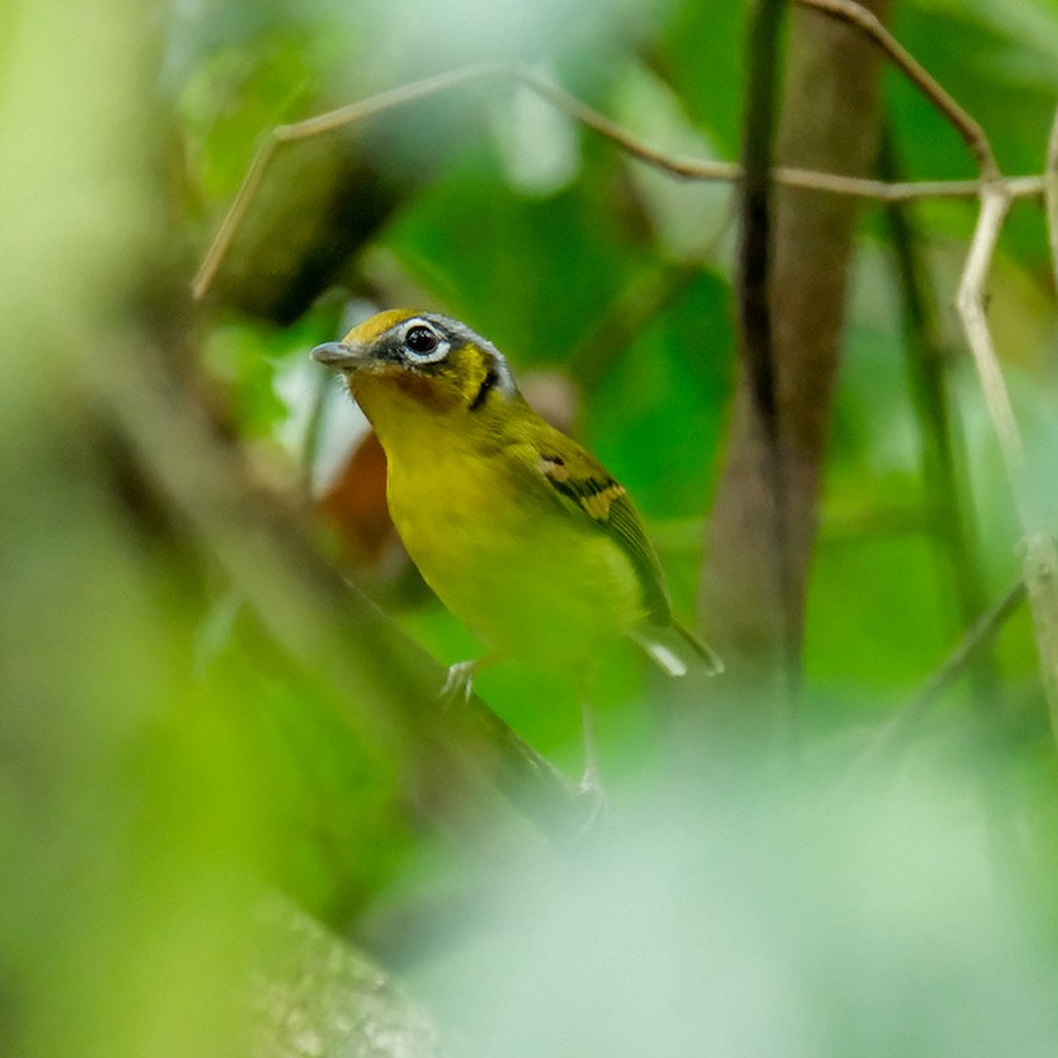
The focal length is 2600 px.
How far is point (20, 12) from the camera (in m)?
0.248
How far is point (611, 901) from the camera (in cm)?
25.6
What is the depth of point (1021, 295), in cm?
66.8
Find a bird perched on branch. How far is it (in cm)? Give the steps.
Position in the image: (506, 504)
Endpoints: (364, 325), (673, 674)
Size in pixels = √((673 − 364)² + (674 − 325)²) = 466 px
Physical size ≈ 8.9 cm
Distance from the camera = focal length × physical size ÷ size in pixels = 2600 × 8.9 ÷ 466 = 49.7 cm
